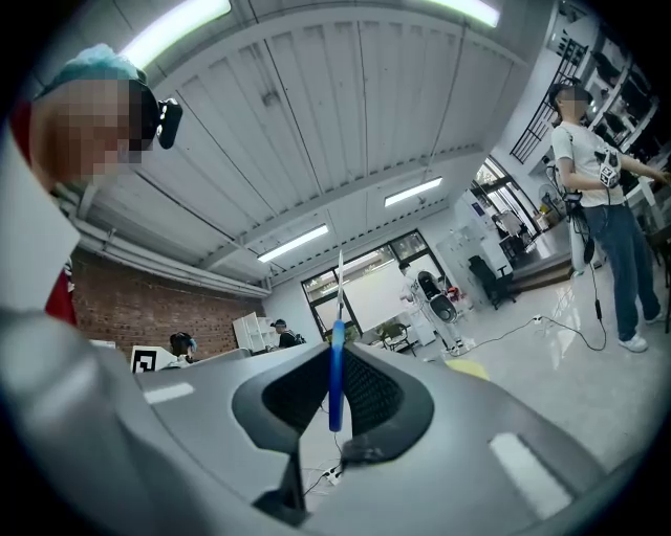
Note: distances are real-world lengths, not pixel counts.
The straight-line distance between point (238, 230) and point (379, 200) is 242 cm.
Point (332, 236) appears at a camera distance of 327 cm.
The range from the camera to point (406, 216) is 375 cm.
The distance from the camera to point (238, 230) is 202 cm.
